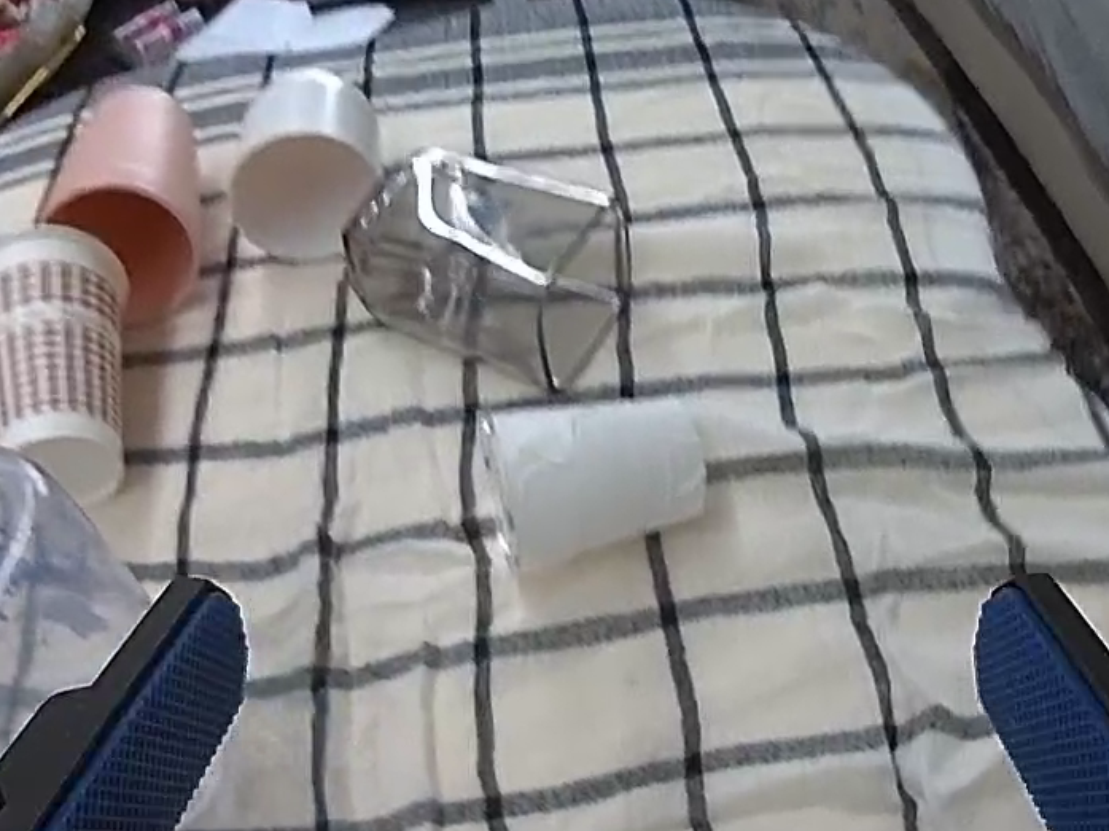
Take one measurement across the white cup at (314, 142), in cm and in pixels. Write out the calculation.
Physical size ≈ 8.2 cm
Edge pixels: (261, 250), (345, 82)
Size in pixels = sqrt((345 - 261)^2 + (250 - 82)^2) = 188 px
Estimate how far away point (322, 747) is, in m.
0.267
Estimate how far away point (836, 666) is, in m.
0.281
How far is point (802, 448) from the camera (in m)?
0.329
